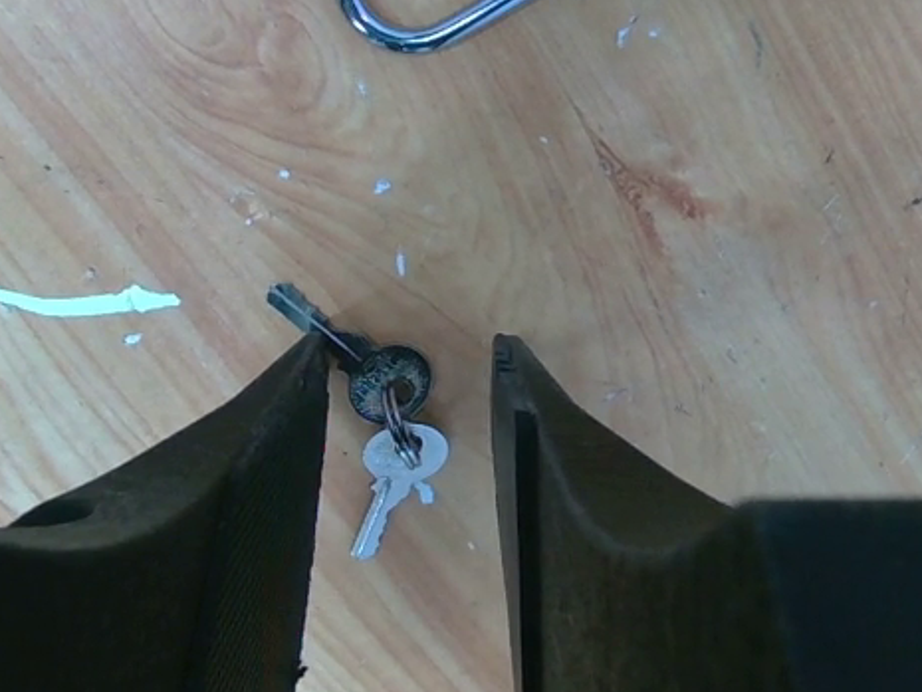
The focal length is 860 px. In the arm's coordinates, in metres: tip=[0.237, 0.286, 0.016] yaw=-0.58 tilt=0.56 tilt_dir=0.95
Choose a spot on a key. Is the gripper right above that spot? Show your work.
Key: at (399, 478)
Where the gripper would land: (412, 350)
Offset right in the image ≈ -0.003 m
Offset up in the image ≈ -0.027 m
Image right, in the arm's axes = (cos(yaw), sin(yaw)) = (cos(-0.58), sin(-0.58)) = (0.836, -0.548)
Image up, in the arm's axes = (-sin(yaw), cos(yaw)) = (0.548, 0.836)
Move = offset right * image right + offset up * image up = -0.003 * (0.836, -0.548) + (-0.027) * (0.548, 0.836) = (-0.017, -0.021) m
Target = tip + move = (0.237, 0.286) + (-0.017, -0.021) = (0.220, 0.265) m
Distance to move = sqrt((-0.017)^2 + (-0.021)^2) = 0.027 m
Lined up (within 0.02 m)? 0.027 >= 0.02, so no
